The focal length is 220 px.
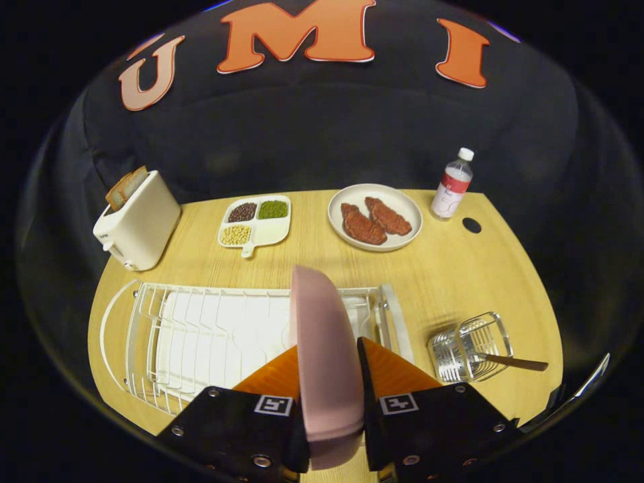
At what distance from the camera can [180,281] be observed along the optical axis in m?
0.353

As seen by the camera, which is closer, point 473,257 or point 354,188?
point 473,257

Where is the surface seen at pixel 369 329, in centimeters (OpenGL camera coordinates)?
(6.6, -14.3, -28.5)

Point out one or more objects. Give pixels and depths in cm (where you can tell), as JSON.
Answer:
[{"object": "wooden tabletop", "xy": [455, 268], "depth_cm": 35.0}, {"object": "wire cutlery basket", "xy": [469, 347]}, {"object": "white dish rack", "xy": [200, 335], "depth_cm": 27.7}, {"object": "water bottle", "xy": [453, 184]}, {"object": "toaster", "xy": [138, 218]}]

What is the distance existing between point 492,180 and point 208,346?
0.848 metres

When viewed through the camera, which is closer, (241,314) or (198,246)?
(241,314)

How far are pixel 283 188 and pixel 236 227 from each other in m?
0.225

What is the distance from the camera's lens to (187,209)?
495mm

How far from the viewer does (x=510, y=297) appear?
293 mm

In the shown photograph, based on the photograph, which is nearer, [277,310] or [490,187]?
[277,310]

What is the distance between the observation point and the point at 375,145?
18.56 inches

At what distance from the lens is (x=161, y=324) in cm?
28.4

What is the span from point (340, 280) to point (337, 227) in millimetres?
123

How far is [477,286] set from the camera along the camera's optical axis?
0.320 metres

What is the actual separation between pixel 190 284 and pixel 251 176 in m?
0.362

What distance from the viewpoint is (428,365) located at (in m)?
0.242

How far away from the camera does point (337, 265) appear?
0.370 metres

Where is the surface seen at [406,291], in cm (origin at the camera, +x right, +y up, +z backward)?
(13.6, -9.2, -32.9)
